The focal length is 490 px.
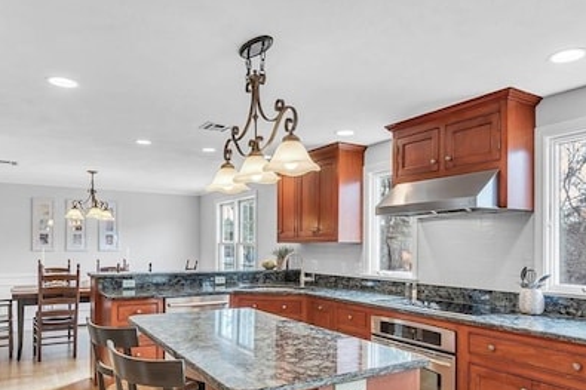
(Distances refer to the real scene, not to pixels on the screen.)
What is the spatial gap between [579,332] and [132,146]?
13.4 feet

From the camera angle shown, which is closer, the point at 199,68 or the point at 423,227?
the point at 199,68

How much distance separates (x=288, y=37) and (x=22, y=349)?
18.3 feet

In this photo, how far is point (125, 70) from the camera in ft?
9.09

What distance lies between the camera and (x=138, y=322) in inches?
102

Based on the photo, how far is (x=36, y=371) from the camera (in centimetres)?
498

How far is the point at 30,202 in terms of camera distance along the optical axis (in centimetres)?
790

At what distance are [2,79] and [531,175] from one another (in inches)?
129

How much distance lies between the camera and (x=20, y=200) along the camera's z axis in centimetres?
784

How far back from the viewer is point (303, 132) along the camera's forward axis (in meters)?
4.26

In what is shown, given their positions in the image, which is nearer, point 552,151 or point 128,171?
point 552,151

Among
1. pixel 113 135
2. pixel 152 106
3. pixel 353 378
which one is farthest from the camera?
pixel 113 135

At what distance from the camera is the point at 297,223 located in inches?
202

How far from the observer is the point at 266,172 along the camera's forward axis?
2326mm

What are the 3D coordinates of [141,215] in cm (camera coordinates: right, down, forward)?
(-269, 39, 876)

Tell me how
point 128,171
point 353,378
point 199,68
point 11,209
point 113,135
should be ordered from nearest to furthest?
point 353,378 → point 199,68 → point 113,135 → point 128,171 → point 11,209

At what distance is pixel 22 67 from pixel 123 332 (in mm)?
1559

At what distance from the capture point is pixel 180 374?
5.11 ft

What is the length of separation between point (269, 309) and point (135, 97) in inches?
90.0

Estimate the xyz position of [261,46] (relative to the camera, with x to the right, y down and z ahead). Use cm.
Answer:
(-14, -69, 238)

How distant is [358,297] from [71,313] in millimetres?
3526

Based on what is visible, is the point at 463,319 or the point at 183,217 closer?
the point at 463,319

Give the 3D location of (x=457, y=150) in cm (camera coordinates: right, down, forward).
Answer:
(114, -30, 339)
